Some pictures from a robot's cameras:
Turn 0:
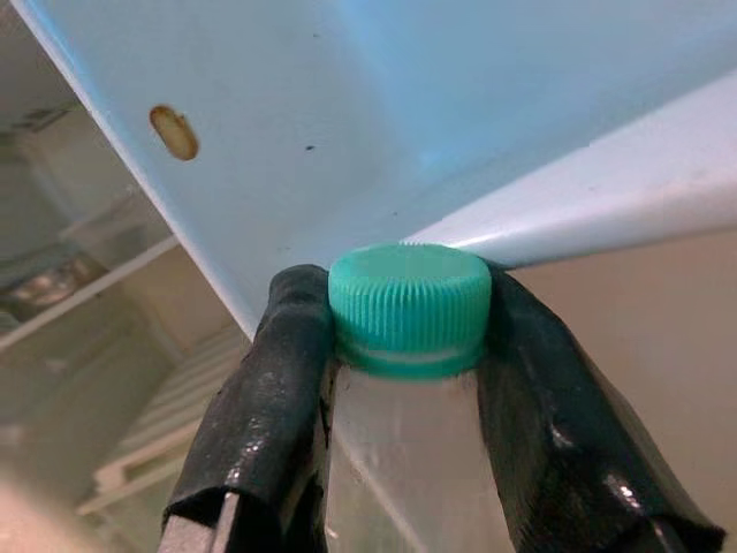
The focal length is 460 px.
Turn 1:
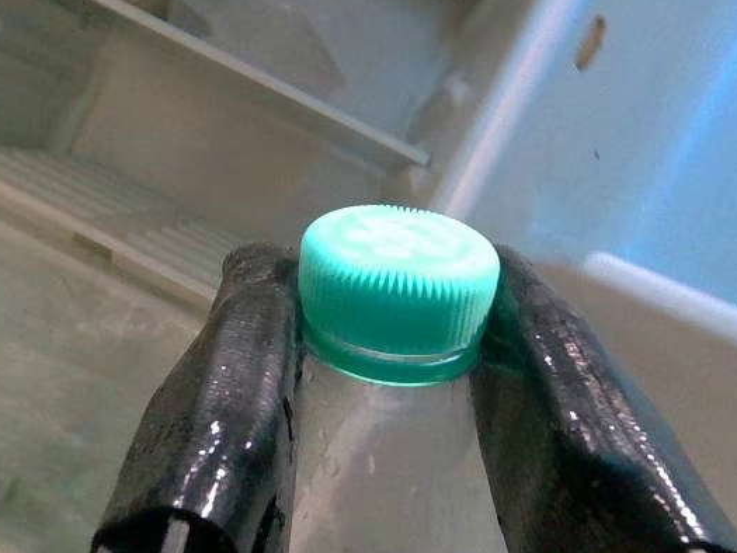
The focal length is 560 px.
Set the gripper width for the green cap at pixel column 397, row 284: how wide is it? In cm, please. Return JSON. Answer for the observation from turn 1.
{"answer_cm": 2.7}
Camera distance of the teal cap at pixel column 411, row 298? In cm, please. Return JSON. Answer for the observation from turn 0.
{"answer_cm": 7.3}
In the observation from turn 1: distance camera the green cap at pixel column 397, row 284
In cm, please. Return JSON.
{"answer_cm": 7.2}
